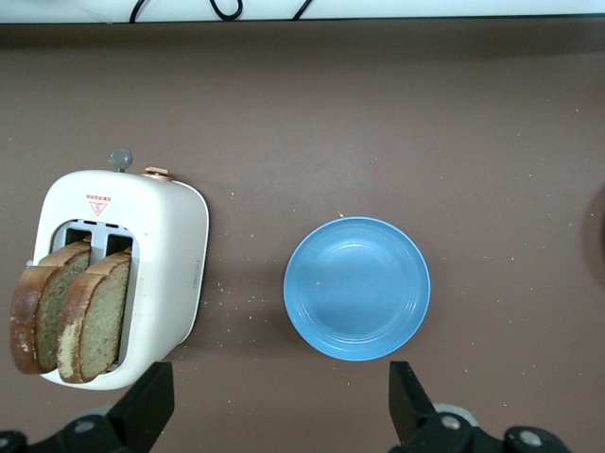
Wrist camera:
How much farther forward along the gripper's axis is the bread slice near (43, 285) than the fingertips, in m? 0.131
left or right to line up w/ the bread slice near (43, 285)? left
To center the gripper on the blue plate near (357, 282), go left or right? right
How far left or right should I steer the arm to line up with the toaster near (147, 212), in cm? left: 14.4
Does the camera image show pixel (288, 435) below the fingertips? yes
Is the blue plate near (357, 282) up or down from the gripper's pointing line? down
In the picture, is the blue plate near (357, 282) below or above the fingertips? above
